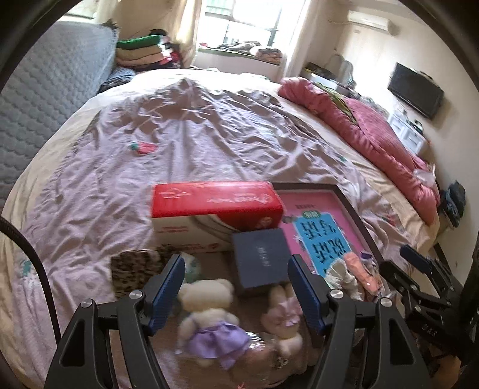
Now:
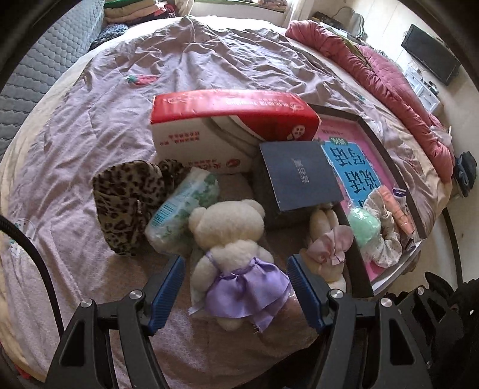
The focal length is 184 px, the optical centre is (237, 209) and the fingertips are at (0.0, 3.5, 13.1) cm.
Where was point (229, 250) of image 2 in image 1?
[204, 314]
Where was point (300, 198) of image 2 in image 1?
[260, 278]
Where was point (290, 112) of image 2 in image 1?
[258, 207]
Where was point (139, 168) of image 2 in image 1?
[144, 256]
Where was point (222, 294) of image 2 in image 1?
[199, 343]
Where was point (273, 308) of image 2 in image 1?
[235, 354]
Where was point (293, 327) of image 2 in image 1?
[253, 370]
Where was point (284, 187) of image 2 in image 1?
[248, 271]
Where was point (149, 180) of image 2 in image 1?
[150, 263]
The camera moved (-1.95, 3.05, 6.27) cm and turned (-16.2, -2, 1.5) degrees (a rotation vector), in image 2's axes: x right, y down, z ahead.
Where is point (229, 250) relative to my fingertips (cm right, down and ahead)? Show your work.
In image 1: (204, 314)
Lens distortion: too large to triangulate
Estimated depth ≈ 12.8 cm
Right of the camera = (x - centre x) · depth / focal length = (229 - 237) · 12.8 / 184 = -0.6 cm
Down from the camera = (y - centre y) · depth / focal length = (250 - 209) · 12.8 / 184 = 2.9 cm
Offset = (right, down, depth) - fingertips = (-0.6, 2.9, 12.8) - (0.0, 3.5, 13.1) = (-0.6, -0.6, -0.3) cm
Is that point where the fingertips would close? yes
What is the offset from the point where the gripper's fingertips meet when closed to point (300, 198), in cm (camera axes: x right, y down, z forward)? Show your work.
In image 1: (260, 278)
Lens distortion: small
Corrected for the turn = (260, 278) rotated by (16.2, 2, -1.5) degrees = (266, 223)
Parallax in x = 266 - 300 = -34 px
Pixels from centre = 266 - 237 = 29 px
Depth = (focal length · move right - pixels from centre · move ahead) / parallax = (184 · (-1.95) - 29 · 6.27) / (-34) = (-358.8 - 181.83) / (-34) = -540.63 / (-34) = 15.9 cm
Right of the camera ≈ 5.7 cm
Down from the camera ≈ -0.9 cm
Offset = (right, down, depth) - fingertips = (5.7, -0.9, 15.9) - (0.0, 3.5, 13.1) = (5.7, -4.4, 2.8) cm
Is that point where the fingertips would close? no
